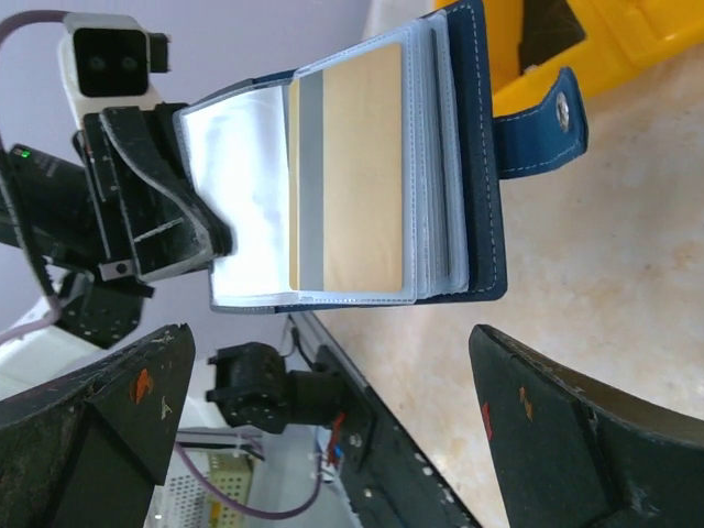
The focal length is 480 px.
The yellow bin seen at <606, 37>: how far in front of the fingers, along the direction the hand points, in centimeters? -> 15.2 cm more.
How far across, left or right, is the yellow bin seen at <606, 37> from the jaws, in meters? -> 0.134 m to the right, roughly.
